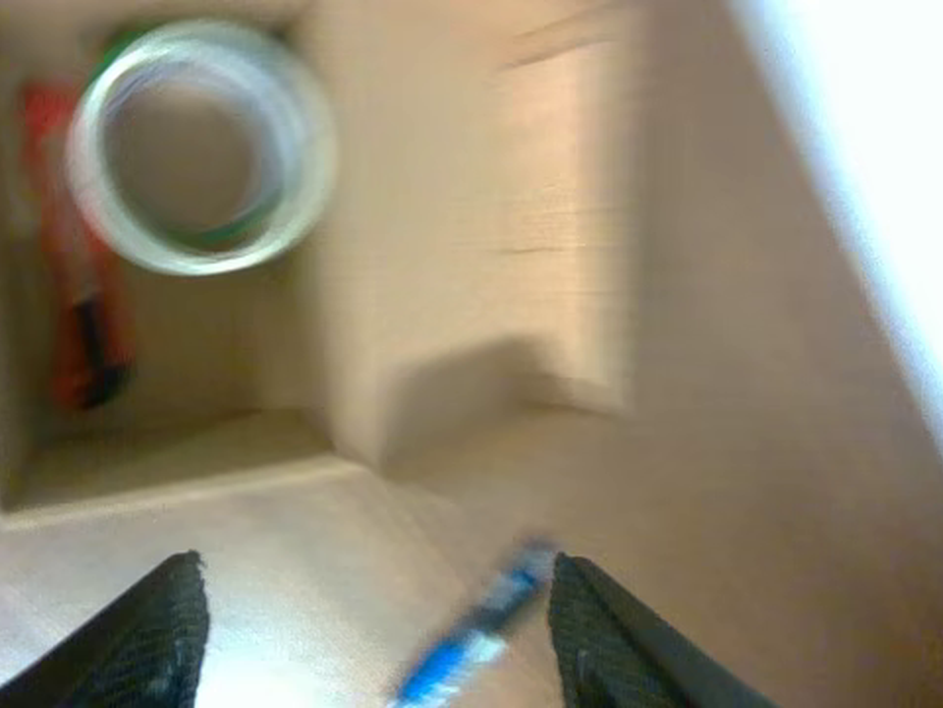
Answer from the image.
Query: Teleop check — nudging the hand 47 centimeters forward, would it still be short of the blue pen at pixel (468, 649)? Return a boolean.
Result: False
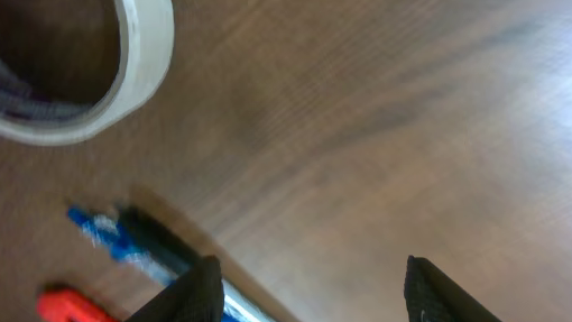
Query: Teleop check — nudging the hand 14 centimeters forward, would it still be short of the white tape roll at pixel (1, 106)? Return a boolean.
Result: False
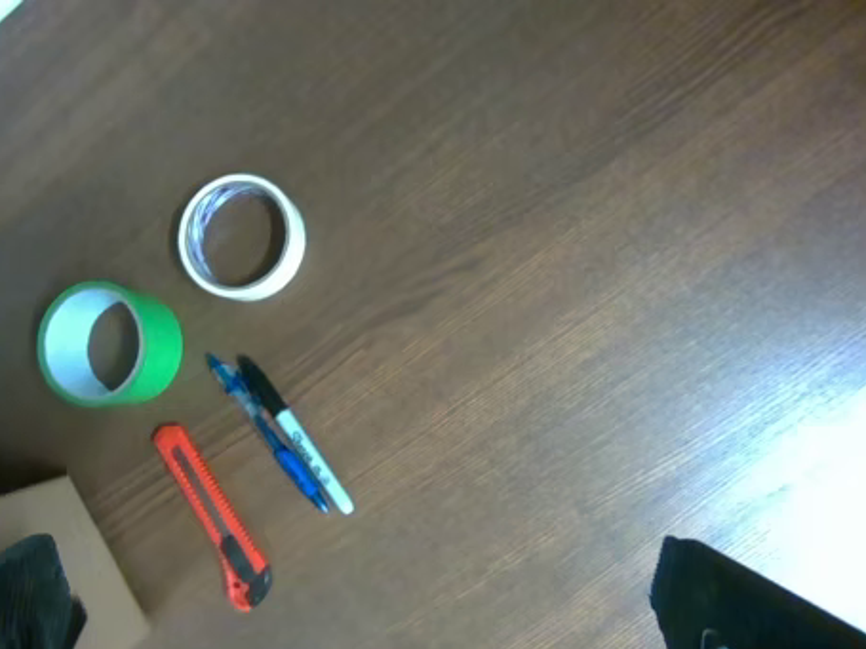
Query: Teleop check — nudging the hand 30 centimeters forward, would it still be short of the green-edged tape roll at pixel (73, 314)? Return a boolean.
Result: True
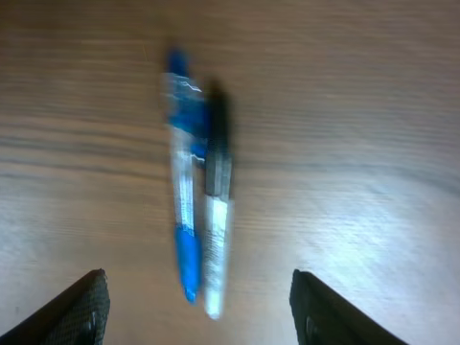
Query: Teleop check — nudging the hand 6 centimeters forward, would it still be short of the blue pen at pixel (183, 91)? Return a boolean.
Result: True
